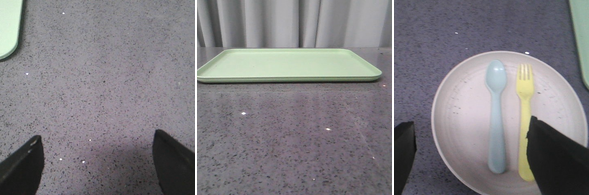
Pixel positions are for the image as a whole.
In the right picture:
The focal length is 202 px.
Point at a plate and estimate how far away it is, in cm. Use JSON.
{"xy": [461, 120], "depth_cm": 29.0}
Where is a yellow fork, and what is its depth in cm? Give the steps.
Position in the image: (525, 116)
Opposite edges: (524, 64), (525, 180)
Apparent size = √((525 − 524)² + (180 − 64)²) = 116 px
Actual size ≈ 16.2 cm
Distance = focal length × actual size ÷ apparent size = 202 × 16.2 ÷ 116 = 28.2 cm
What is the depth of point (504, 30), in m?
0.362
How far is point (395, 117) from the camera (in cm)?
29.5
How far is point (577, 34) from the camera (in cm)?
34.0
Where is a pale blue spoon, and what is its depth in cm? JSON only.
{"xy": [496, 116], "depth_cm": 28.6}
